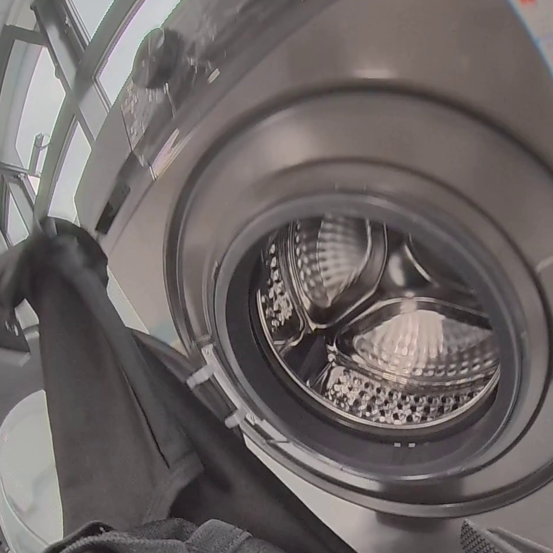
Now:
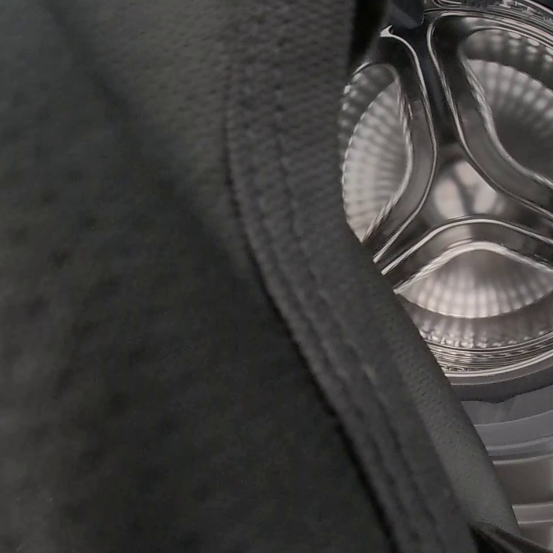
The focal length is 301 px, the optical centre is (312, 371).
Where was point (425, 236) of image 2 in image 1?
[380, 302]
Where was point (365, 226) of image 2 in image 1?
[336, 289]
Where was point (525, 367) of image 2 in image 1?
[423, 428]
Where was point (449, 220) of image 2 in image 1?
[399, 292]
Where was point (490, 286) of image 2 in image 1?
[429, 339]
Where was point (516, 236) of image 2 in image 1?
[449, 306]
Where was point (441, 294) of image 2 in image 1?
[394, 343]
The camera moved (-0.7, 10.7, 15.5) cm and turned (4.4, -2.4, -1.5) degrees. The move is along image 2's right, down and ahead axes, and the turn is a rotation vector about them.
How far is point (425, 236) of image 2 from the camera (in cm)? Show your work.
Same point in image 1: (380, 302)
Lens distortion: too large to triangulate
Depth by eye ~ 38.8 cm
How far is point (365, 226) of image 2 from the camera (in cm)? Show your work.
Same point in image 1: (336, 289)
Lens distortion: too large to triangulate
Depth by eye ~ 43.4 cm
